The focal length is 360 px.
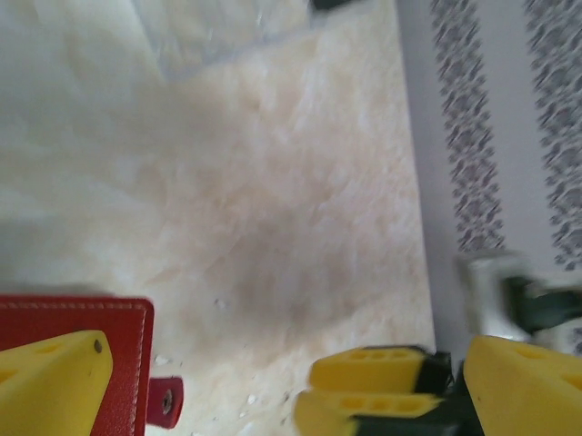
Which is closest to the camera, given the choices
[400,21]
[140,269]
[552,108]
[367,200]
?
[140,269]

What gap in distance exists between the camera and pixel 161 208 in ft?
0.675

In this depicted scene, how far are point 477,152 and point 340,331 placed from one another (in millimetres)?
421

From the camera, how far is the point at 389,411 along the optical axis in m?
0.146

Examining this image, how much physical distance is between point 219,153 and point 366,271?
0.234 metres

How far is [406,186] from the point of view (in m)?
0.541

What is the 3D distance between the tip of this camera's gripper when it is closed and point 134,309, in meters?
0.064

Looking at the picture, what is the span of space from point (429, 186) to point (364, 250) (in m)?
0.301

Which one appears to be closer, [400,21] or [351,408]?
[351,408]

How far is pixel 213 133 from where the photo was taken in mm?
243

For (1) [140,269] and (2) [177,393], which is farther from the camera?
(1) [140,269]

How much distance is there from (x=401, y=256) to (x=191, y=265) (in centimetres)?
35.4

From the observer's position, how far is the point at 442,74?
0.618 metres

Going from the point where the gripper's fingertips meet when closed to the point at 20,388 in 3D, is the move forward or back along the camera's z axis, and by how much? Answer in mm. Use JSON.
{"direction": "back", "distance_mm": 30}

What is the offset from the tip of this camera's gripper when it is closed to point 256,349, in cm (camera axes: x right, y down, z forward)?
(-2.1, 5.8, 16.2)

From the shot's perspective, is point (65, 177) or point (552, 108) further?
point (552, 108)

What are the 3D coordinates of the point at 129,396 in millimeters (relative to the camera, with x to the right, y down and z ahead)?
(-55, 62, 125)

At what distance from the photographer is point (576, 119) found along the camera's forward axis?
50.9 cm

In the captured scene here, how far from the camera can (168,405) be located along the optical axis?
0.521 ft

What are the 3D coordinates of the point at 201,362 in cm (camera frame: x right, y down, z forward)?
(-5.1, 8.7, 21.7)

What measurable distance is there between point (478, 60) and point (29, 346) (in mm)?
694

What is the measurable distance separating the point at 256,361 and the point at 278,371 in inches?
1.08

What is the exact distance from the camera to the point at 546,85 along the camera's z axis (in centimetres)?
53.0

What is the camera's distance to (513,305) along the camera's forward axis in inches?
5.77

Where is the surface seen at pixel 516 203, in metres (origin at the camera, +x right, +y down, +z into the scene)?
(0.365, -0.027, 0.558)

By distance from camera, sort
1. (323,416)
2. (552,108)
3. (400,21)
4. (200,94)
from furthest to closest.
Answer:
(400,21)
(552,108)
(200,94)
(323,416)

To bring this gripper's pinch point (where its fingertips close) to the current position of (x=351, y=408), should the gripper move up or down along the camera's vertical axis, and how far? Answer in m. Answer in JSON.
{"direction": "down", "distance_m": 0.046}
